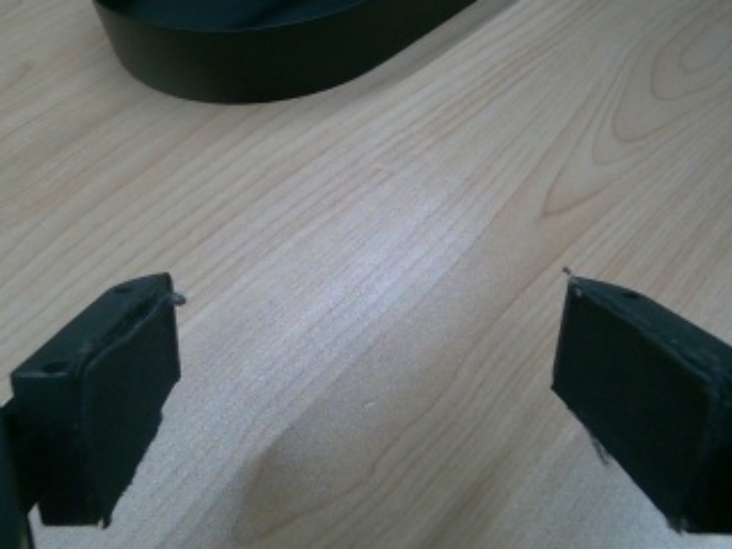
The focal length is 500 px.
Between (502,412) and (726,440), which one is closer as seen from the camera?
(726,440)

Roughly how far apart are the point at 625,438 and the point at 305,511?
7.0 centimetres

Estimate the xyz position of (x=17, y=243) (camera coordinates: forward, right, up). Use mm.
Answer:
(158, -119, 11)

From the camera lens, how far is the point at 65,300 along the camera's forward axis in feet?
0.478

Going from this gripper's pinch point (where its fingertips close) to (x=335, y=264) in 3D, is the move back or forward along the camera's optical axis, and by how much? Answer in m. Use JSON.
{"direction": "forward", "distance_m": 0.039}

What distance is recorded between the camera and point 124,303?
0.078 m

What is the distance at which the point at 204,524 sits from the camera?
0.368 ft

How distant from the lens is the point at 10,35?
0.751ft

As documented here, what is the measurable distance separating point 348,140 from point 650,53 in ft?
0.422

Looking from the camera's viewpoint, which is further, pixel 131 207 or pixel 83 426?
pixel 131 207

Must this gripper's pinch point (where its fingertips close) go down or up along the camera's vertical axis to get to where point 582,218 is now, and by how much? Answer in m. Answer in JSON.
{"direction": "up", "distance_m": 0.025}

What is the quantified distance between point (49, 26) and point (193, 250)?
0.570ft

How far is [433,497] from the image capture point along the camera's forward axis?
0.383 ft

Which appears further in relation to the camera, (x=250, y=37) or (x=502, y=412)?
(x=250, y=37)

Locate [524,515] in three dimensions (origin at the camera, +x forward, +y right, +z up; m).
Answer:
(0.115, 0.035, -0.054)

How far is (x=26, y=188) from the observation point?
172mm

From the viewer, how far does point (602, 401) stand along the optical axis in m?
0.086

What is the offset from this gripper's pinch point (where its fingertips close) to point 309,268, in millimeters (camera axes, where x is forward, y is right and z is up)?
(38, -16, 9)

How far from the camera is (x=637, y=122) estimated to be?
187 millimetres

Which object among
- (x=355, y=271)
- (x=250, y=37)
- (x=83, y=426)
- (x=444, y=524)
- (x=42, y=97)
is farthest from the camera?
(x=42, y=97)

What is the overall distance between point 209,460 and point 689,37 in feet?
0.790

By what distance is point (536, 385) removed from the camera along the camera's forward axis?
0.434ft

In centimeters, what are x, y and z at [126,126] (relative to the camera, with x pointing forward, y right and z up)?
(19.0, -9.6, 5.9)

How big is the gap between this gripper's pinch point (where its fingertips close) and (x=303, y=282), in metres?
0.040

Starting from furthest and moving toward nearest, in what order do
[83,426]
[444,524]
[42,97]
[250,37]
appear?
[42,97] → [250,37] → [444,524] → [83,426]

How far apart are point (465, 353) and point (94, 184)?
142mm

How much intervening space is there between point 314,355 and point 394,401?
2.5 centimetres
